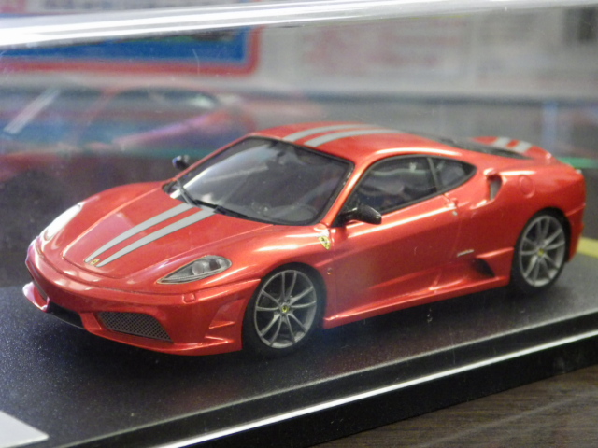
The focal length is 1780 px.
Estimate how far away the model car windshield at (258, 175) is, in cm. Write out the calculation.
Endpoints: (165, 188), (351, 166)
Actual span ≈ 3.0 cm
Apparent span = √((351 − 165)² + (188 − 166)²) = 187 px
Depth = focal length × actual span / apparent span = 1780 × 3.0 / 187 = 28.6 cm
